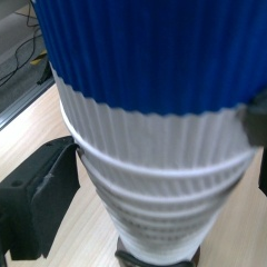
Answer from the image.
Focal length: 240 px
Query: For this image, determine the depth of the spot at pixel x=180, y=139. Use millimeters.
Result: 66 millimeters
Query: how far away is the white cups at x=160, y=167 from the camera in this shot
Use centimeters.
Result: 7.5 centimeters
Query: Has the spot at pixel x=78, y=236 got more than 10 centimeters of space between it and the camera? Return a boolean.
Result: true
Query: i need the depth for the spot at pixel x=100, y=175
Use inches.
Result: 3.3 inches
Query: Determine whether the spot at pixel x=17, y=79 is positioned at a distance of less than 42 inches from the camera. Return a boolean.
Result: false
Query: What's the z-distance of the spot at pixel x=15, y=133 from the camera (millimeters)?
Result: 450 millimeters
